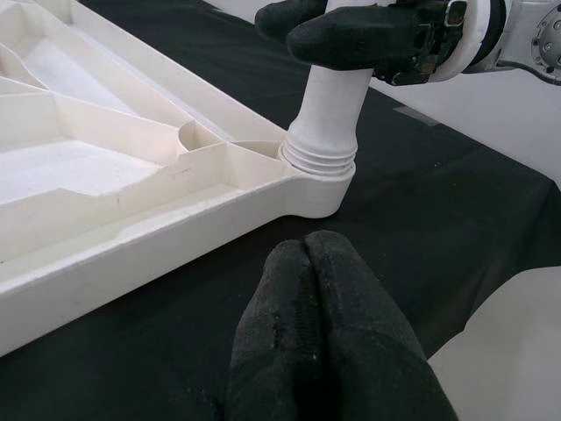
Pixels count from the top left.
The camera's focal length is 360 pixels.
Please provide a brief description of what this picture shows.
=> A robotic gripper with dark fingers holds a white leg at the corner of a ribbed white plastic panel resting on black cloth, while the camera's own dark gripper fingers appear in the foreground.
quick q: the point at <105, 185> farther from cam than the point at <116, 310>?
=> Yes
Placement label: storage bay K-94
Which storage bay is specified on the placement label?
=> The specified storage bay is K-94.
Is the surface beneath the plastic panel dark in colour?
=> Yes, it is.
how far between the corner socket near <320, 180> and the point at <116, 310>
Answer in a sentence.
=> Between the corner socket near <320, 180> and the point at <116, 310>, the distance is 12.6 centimetres.
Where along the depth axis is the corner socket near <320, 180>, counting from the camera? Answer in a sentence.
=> The corner socket near <320, 180> is at a depth of 21.0 centimetres.
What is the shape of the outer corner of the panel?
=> Rounded.
